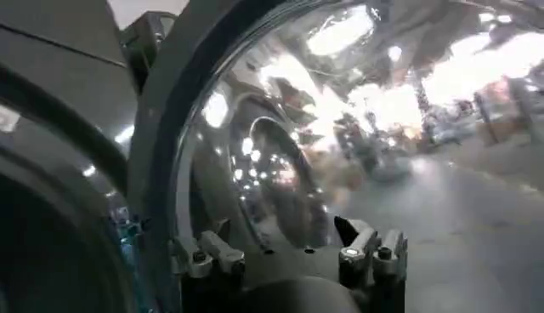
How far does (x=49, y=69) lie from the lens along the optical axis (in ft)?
1.133

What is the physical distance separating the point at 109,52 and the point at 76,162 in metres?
0.211

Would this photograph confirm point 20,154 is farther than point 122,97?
No

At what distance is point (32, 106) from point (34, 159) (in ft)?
0.195

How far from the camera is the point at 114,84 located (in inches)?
17.00

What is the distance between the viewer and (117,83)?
43.7cm

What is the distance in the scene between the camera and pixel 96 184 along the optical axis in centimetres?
32.9

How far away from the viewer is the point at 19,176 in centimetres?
27.8

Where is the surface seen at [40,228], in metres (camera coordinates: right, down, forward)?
(-0.238, 0.074, 0.289)

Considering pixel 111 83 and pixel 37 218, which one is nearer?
pixel 37 218

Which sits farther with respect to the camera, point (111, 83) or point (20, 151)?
point (111, 83)

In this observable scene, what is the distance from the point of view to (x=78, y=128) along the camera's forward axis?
1.097 ft

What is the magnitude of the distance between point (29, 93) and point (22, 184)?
0.099m

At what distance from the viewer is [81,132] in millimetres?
335

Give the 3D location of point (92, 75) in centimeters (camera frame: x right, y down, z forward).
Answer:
(-25.6, -11.7, 40.0)

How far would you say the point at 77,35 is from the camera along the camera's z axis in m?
0.398

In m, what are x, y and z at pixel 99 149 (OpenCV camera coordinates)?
(-0.212, -0.009, 0.345)

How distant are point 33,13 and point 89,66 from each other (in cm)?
8.0

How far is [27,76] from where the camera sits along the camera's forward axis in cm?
31.7

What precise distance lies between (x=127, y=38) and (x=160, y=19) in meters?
0.075

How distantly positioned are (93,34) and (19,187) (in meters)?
0.262
